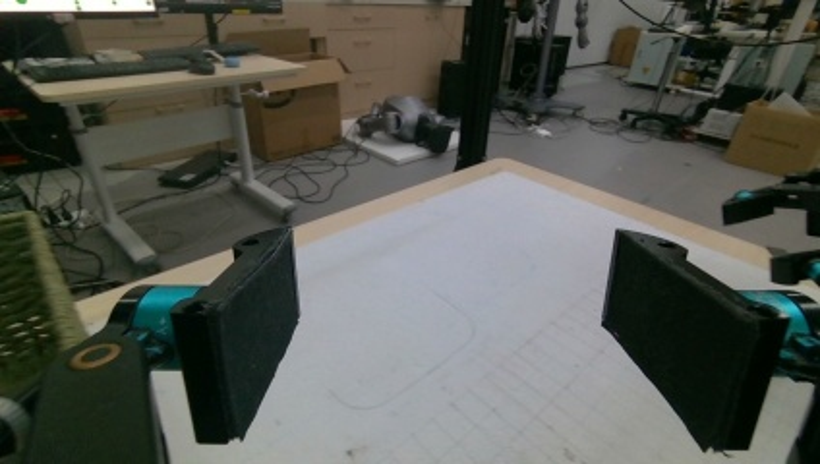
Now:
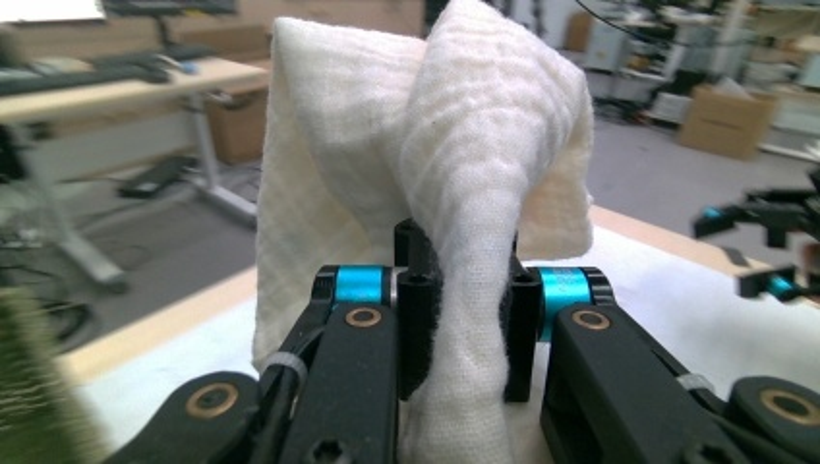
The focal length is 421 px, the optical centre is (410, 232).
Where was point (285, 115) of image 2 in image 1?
moved
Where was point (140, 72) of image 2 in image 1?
[187, 64]
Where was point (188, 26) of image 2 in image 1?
[237, 26]
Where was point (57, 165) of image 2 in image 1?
[105, 149]
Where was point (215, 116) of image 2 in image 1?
[256, 114]
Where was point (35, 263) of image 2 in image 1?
[80, 242]
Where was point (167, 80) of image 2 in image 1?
[210, 71]
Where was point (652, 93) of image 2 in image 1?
[700, 109]
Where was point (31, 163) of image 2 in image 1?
[83, 147]
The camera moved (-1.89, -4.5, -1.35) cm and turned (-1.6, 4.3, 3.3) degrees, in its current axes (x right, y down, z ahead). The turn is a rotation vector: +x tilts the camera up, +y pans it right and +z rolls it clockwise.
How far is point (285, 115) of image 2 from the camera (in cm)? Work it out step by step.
Match in image 1: it moved, so can't triangulate
Depth ≈ 12.0 cm
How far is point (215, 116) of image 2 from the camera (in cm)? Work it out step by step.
Match in image 1: (256, 114)
Lens distortion: small
Corrected for the turn = (256, 114) rotated by (1.6, -4.3, -3.3) degrees = (210, 108)
Disparity in y = 108 − 116 = -8 px, too small to triangulate
Depth ≈ 218.8 cm
